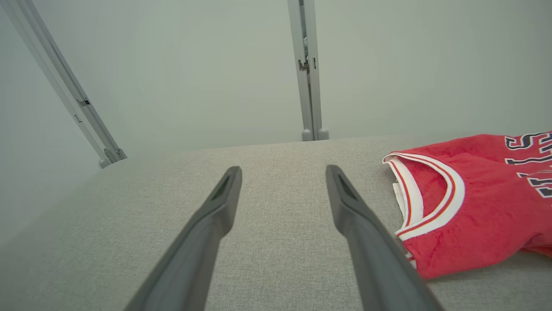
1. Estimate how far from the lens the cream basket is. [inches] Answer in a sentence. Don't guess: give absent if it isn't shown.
absent
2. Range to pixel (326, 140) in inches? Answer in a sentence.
I'd estimate 19.6 in.
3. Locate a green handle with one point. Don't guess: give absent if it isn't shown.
absent
